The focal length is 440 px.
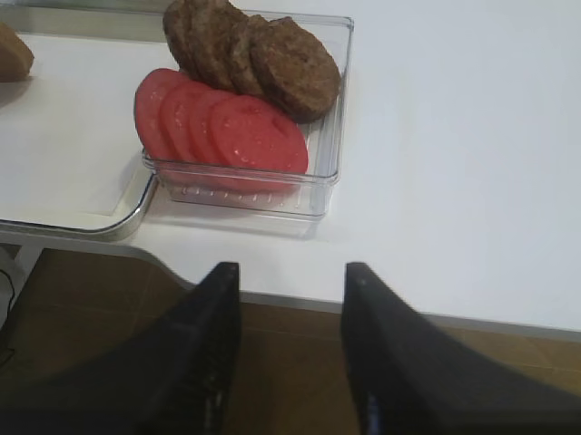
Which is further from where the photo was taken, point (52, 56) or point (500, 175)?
point (52, 56)

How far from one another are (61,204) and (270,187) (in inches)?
6.19

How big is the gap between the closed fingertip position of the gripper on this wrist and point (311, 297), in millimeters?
174

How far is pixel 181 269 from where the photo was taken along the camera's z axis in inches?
11.75

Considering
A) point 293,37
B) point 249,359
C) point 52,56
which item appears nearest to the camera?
point 293,37

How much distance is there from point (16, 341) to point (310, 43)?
103.4cm

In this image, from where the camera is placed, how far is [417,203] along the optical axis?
34.3 cm

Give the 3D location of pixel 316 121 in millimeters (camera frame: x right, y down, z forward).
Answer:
(20, -71, 383)

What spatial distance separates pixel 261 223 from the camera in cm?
32.4

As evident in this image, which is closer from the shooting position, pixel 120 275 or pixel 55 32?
pixel 55 32

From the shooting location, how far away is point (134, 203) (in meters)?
0.316

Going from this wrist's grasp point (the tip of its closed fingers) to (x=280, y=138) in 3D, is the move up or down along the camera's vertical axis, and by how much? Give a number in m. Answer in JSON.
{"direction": "up", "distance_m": 0.083}

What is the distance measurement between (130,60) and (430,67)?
11.64 inches

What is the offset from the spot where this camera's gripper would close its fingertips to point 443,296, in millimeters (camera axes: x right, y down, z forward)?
(101, 29, 178)

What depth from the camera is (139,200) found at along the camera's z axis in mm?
315

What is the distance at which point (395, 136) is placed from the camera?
0.385 m

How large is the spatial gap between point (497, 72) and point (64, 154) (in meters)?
0.405

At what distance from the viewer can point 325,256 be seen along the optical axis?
1.022ft

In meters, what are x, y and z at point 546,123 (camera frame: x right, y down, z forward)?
(0.226, -0.072, 0.399)

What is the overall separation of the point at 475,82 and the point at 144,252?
13.36 inches

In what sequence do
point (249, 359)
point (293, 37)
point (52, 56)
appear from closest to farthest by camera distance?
point (293, 37), point (52, 56), point (249, 359)

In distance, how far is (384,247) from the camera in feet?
1.045

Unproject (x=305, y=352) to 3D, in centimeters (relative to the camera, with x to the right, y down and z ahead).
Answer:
(3.0, 35.6, 106.6)

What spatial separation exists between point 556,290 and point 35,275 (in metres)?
1.205

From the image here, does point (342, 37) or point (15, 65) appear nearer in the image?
point (15, 65)

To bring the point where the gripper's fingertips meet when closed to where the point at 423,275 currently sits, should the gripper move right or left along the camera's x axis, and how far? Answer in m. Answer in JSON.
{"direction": "right", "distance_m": 0.090}

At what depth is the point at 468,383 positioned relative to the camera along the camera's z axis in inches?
2.41
